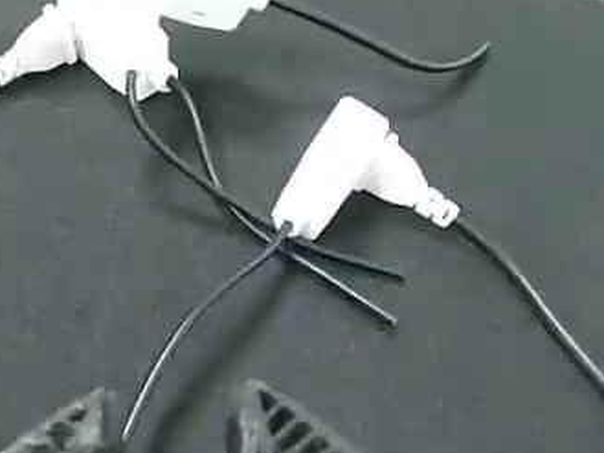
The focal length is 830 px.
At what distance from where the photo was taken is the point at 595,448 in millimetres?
275

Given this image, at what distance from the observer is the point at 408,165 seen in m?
0.309

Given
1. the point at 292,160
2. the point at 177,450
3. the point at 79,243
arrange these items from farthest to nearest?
the point at 292,160
the point at 79,243
the point at 177,450

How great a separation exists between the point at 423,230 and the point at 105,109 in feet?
0.420

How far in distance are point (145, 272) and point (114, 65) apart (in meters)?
0.087

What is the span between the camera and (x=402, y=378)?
275 millimetres

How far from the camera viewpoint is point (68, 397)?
24.5cm

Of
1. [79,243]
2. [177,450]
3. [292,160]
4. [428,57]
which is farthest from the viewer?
[428,57]

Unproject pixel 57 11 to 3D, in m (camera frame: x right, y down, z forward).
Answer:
(-0.093, -0.082, 0.317)

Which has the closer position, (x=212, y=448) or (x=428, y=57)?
(x=212, y=448)

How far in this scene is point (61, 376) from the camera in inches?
9.77

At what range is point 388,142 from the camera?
0.306 m

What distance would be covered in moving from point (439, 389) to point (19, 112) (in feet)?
0.596

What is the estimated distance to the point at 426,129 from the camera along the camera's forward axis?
13.68 inches

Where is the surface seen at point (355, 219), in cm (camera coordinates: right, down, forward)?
(1.9, -0.2, 31.1)

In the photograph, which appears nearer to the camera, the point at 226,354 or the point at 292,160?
the point at 226,354

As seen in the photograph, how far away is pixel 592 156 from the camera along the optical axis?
0.357 metres

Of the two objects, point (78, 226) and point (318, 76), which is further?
point (318, 76)

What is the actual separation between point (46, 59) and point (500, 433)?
21.2cm

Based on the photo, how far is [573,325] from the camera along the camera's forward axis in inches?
11.94

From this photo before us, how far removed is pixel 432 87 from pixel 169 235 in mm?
138

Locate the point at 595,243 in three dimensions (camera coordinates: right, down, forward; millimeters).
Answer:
(107, 7, 329)

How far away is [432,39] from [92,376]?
21.8cm
